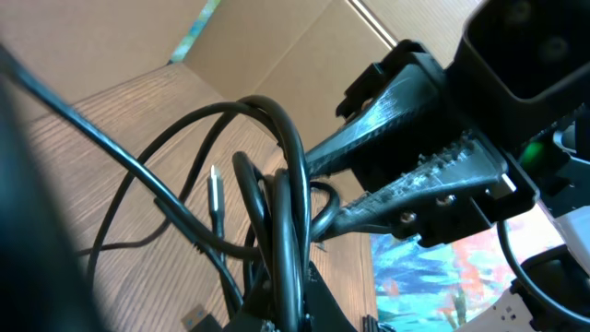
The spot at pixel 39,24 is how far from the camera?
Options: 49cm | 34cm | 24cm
34cm
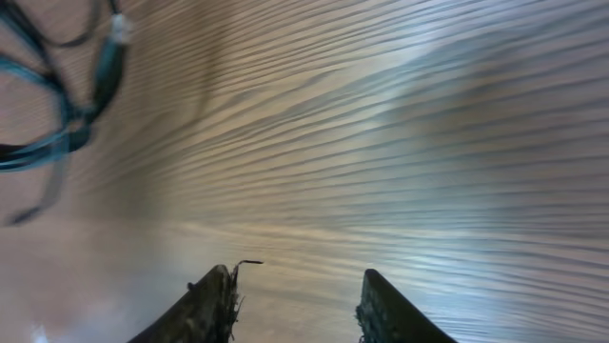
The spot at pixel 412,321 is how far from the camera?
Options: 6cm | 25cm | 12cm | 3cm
6cm
